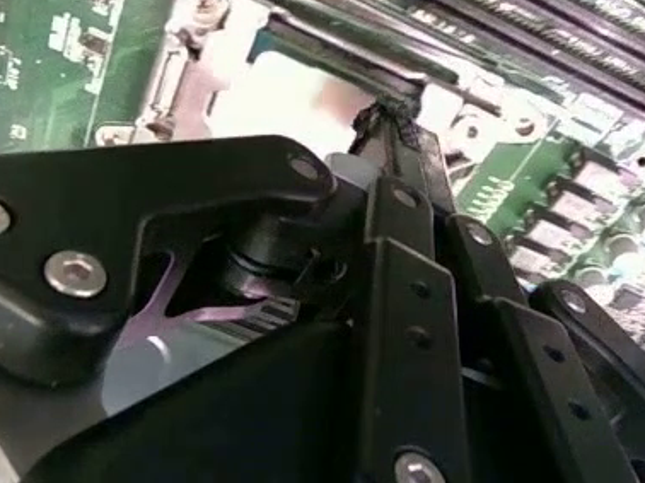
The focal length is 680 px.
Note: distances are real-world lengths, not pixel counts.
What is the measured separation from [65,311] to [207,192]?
0.032m

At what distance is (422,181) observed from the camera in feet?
0.459

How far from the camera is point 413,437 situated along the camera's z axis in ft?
0.224

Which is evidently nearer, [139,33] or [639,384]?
[639,384]

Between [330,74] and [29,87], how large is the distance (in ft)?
0.275

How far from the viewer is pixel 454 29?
0.151 m

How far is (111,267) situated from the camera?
0.077m

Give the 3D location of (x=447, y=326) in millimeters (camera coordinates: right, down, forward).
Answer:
(16, 11, 88)

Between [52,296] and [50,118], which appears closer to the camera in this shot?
[52,296]

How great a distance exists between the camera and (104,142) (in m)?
0.189

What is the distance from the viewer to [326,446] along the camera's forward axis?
7.3cm

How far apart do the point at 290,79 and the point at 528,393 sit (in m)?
0.101

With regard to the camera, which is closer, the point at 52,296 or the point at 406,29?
the point at 52,296

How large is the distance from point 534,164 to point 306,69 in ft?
0.213

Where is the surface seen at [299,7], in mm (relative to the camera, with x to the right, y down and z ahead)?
(-5, -54, 153)

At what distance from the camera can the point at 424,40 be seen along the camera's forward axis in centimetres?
15.4

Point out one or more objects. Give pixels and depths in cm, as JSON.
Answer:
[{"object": "socket", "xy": [188, 65], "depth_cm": 16.3}]

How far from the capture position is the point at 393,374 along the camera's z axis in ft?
0.246
